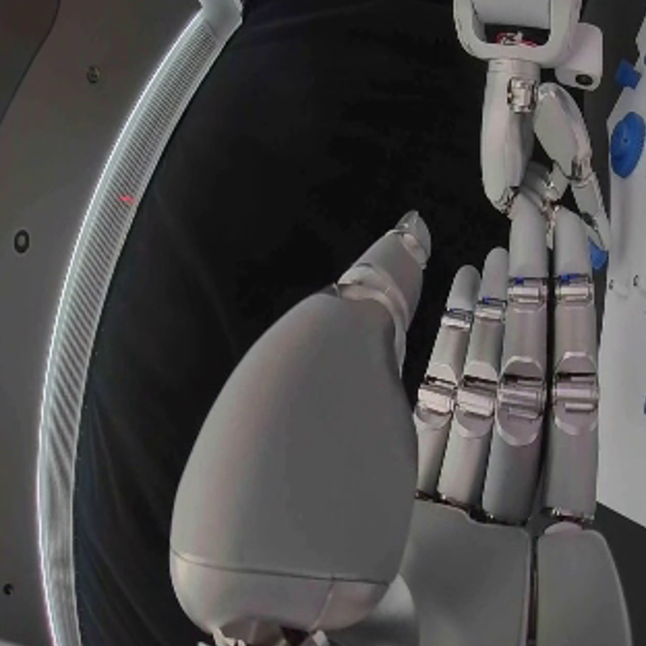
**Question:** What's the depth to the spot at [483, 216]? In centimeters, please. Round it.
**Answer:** 55

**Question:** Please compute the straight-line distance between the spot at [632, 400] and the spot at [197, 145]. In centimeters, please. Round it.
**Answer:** 127

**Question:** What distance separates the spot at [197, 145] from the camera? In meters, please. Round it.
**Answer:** 0.99

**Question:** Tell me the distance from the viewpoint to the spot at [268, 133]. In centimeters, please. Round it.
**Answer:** 83

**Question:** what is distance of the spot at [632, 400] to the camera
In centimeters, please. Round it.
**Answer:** 13

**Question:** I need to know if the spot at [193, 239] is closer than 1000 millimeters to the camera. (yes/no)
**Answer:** yes

